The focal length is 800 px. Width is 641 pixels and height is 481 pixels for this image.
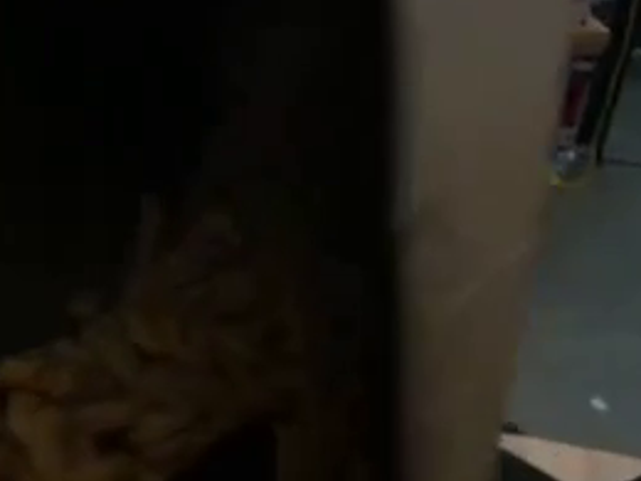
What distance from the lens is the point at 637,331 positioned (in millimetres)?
2887

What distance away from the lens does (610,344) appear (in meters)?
2.766

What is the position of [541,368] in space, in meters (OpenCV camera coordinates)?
(0.706, 0.414, 2.566)

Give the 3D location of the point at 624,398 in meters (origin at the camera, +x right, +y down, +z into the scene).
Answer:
(0.937, 0.489, 2.460)

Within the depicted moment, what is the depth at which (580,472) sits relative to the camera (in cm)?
74.0

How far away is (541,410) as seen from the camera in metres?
2.340

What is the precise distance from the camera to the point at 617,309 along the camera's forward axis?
9.896ft

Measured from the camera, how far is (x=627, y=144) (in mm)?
5052

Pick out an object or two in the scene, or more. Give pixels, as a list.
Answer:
- cereal [25, 474]

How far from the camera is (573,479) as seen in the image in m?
0.727

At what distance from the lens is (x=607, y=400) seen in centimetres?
244.7
